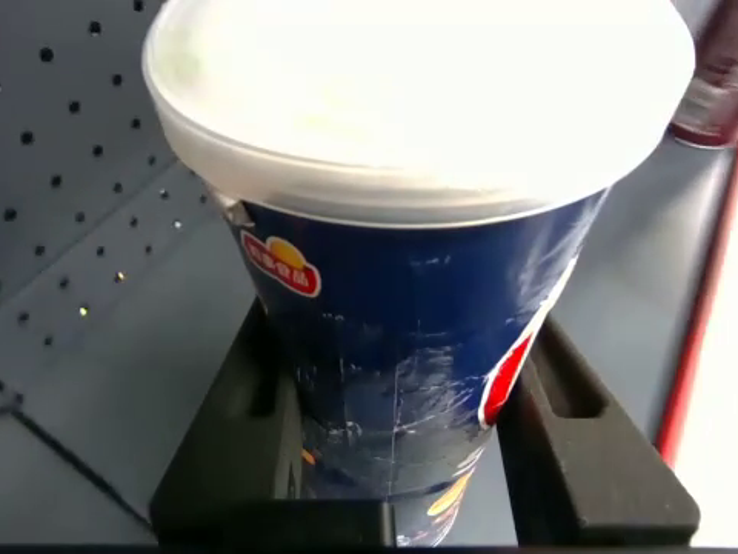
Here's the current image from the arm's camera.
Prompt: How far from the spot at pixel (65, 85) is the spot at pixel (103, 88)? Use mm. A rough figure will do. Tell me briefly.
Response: Just about 20 millimetres.

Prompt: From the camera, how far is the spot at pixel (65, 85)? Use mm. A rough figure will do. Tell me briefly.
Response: That's 229 millimetres.

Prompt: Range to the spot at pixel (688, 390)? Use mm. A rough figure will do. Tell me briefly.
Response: Estimated at 263 millimetres.

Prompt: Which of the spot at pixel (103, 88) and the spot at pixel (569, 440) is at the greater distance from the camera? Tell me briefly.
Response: That's the spot at pixel (103, 88).

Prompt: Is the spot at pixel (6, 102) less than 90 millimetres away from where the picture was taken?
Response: No.

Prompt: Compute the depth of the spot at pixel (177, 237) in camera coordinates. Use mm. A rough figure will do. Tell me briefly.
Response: The spot at pixel (177, 237) sits about 323 millimetres away.

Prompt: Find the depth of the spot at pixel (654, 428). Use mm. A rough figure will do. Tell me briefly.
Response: The camera is 250 millimetres from the spot at pixel (654, 428).

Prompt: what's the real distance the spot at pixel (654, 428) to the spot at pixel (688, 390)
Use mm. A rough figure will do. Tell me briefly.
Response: approx 32 millimetres

